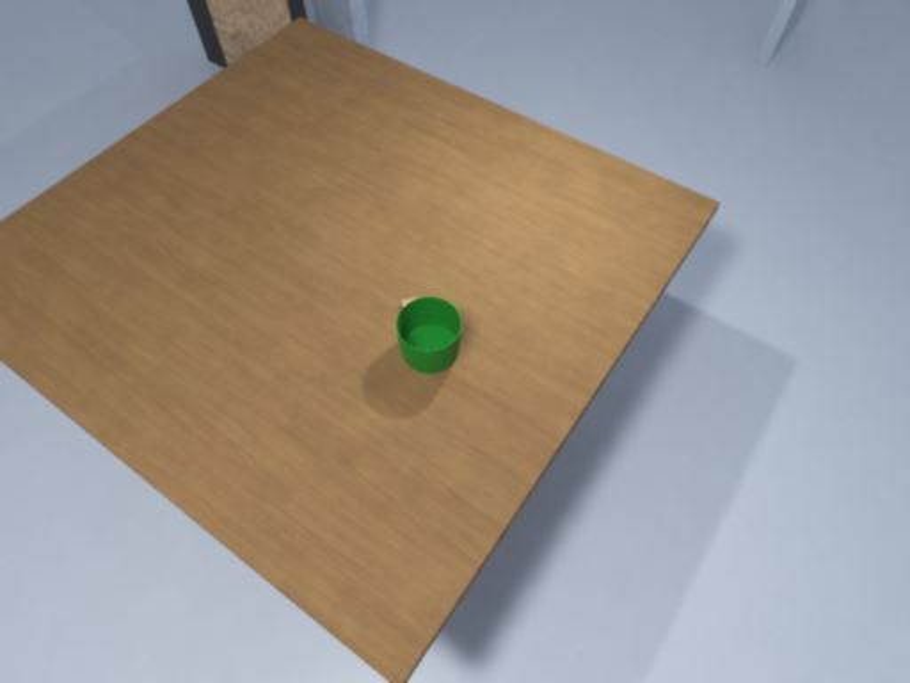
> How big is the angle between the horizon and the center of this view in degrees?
57 deg
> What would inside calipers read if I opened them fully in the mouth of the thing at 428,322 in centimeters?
10 cm
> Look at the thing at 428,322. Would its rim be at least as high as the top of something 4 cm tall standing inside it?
yes
